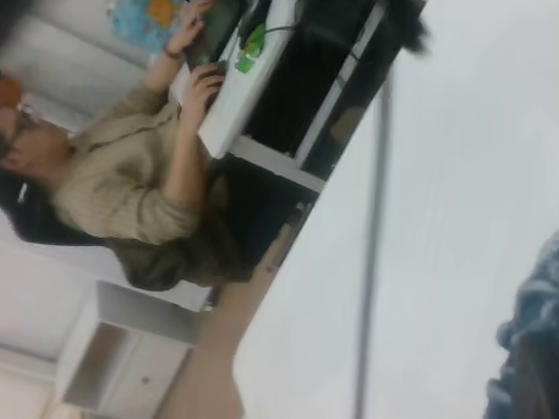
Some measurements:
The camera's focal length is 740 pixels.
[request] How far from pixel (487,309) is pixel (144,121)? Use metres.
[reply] 1.707 m
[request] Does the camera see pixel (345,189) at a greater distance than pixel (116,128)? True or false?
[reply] False
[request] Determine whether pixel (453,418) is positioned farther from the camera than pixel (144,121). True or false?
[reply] False
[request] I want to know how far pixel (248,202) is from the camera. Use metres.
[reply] 1.955 m
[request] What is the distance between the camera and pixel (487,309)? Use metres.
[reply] 0.500 m
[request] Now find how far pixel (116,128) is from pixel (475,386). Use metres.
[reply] 1.754 m
